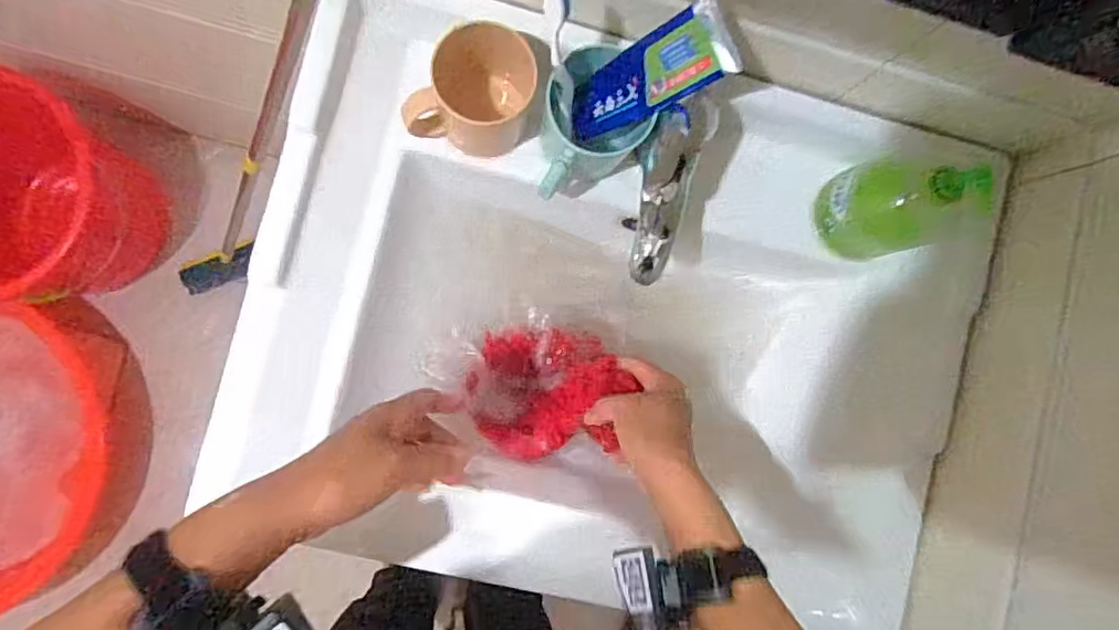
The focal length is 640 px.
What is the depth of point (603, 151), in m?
0.489
